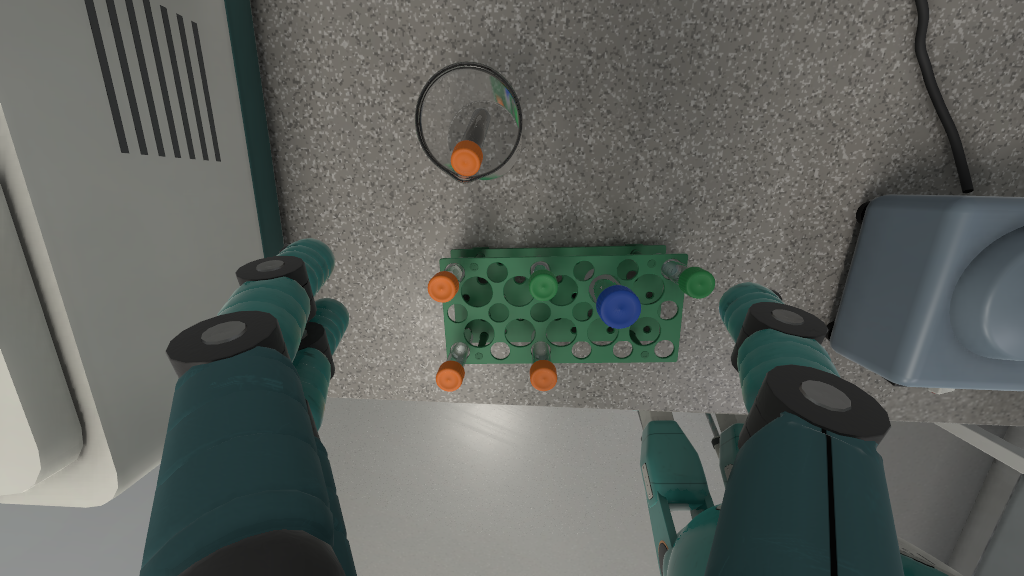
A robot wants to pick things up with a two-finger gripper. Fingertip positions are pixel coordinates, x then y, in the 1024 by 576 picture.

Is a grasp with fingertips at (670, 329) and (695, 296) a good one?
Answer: No

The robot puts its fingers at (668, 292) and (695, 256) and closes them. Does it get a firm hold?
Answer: Yes

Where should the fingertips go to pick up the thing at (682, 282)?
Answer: [[665, 297], [697, 250]]

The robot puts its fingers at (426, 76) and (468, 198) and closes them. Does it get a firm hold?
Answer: Yes

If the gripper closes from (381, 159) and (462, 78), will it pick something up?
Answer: No

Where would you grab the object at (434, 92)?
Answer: [[430, 171], [520, 83]]

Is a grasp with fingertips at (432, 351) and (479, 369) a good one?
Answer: Yes

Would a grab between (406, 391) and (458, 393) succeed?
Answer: No

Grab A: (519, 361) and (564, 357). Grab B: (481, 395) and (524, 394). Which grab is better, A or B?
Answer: A

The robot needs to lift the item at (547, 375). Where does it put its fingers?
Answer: [[517, 361], [567, 357]]

